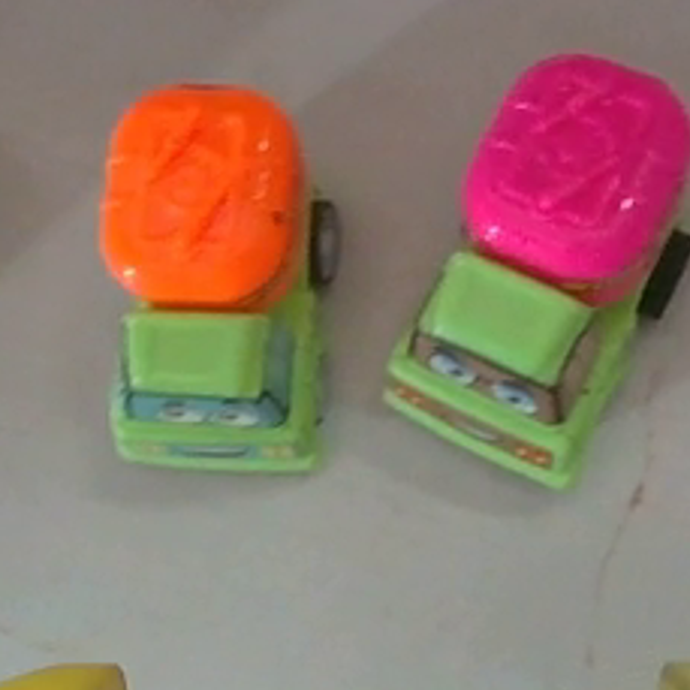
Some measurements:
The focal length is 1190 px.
Q1. Select false or true: the orange-topped toy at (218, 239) is to the right of the pink-topped truck.
(A) false (B) true
A1. A

Q2. Which way in the image would the orange-topped toy need to slide to cover the pink-topped truck, left or right?
(A) left (B) right
A2. B

Q3. If rows were numbered upward starting from the bottom edge, which of the pink-topped truck or the orange-topped toy would be in a higher-numbered row?
(A) the pink-topped truck (B) the orange-topped toy
A3. B

